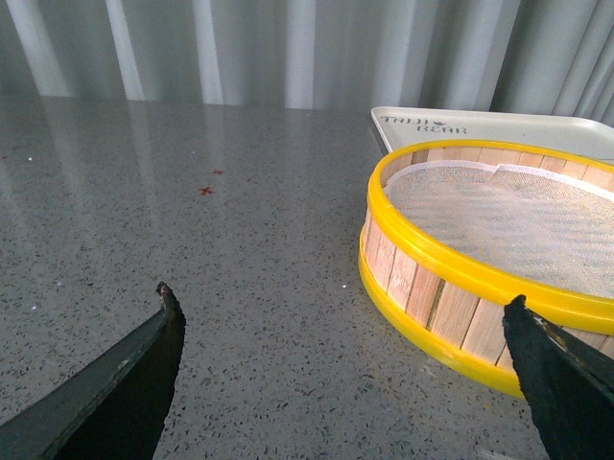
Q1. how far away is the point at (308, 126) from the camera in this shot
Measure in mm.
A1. approx. 601 mm

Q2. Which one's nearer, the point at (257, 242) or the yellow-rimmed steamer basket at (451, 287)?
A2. the yellow-rimmed steamer basket at (451, 287)

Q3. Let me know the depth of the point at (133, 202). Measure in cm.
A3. approx. 36.1 cm

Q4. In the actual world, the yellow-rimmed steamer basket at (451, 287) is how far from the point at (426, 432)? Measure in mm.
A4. approx. 70 mm

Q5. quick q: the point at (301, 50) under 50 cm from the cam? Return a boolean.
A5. false

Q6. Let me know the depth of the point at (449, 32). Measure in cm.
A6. approx. 62.6 cm

